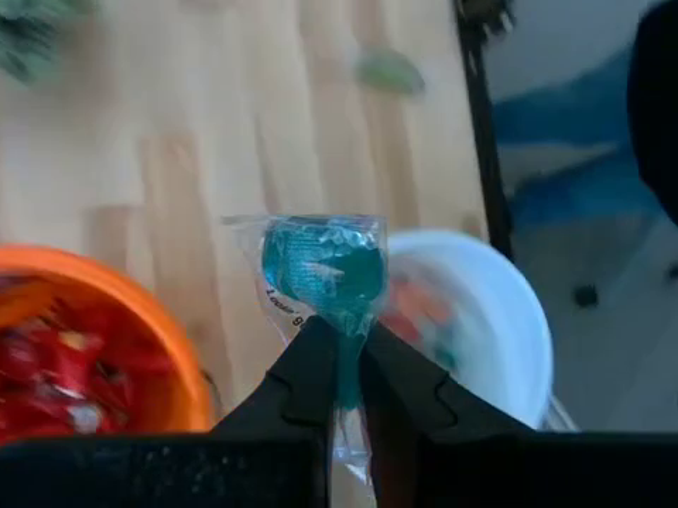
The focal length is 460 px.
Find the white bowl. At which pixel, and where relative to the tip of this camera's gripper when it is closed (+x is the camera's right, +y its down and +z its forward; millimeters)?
[476, 328], offset (91, 30, 208)

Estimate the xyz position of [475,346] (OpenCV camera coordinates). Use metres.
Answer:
(0.093, 0.063, 0.320)

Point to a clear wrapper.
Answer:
(341,354)

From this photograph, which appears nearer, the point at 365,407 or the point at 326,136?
the point at 365,407

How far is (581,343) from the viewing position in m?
1.439

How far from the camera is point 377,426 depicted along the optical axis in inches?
3.10

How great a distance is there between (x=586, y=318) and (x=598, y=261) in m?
0.177

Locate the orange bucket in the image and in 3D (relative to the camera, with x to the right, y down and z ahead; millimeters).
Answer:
(19,354), at (-173, 55, 232)

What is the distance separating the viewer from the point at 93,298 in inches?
9.93

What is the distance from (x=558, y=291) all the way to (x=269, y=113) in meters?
1.298

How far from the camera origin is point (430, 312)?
0.313 metres

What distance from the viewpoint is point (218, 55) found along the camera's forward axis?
33.7cm

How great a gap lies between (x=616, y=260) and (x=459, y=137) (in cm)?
132.6

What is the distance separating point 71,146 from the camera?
0.303 meters

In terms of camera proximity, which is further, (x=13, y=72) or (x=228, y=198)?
(x=228, y=198)

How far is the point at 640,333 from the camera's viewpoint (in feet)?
4.967

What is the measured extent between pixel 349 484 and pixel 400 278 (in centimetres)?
17.3

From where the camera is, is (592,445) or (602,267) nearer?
(592,445)

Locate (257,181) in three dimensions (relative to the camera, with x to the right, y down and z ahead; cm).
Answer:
(-6.2, -5.5, 34.3)

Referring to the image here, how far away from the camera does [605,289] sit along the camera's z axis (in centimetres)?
146.6
